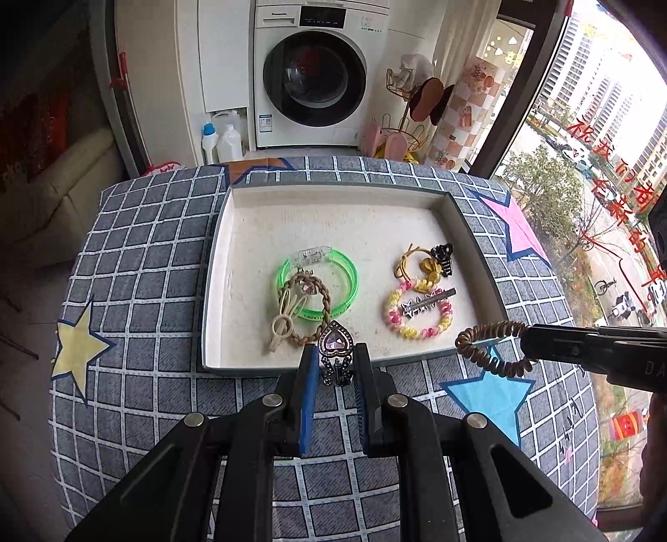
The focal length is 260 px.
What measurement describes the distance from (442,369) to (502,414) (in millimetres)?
96

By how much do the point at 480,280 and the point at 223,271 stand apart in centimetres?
29.0

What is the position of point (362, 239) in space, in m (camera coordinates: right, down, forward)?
(0.031, -0.054, 0.295)

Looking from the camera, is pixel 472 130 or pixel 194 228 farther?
pixel 472 130

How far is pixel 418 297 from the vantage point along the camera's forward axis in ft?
0.843

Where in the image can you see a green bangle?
(350, 279)

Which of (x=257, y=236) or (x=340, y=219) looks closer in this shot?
(x=257, y=236)

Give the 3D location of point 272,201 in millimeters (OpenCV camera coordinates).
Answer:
(-79, -105, 301)

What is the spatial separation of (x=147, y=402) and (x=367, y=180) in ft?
1.286

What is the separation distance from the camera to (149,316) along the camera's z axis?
217mm

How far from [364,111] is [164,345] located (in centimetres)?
140.9

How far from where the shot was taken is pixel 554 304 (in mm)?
295

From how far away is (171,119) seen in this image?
2.332ft

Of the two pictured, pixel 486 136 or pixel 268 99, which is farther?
pixel 268 99

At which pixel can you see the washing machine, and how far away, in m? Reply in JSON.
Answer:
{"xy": [312, 75], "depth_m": 0.863}

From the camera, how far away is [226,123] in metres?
1.053

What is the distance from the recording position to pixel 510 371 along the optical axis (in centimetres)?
13.2

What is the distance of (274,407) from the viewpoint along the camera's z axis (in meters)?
0.077

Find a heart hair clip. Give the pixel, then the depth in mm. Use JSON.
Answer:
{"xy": [336, 346], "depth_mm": 130}

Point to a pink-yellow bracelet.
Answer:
(421, 332)

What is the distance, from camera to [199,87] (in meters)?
0.835
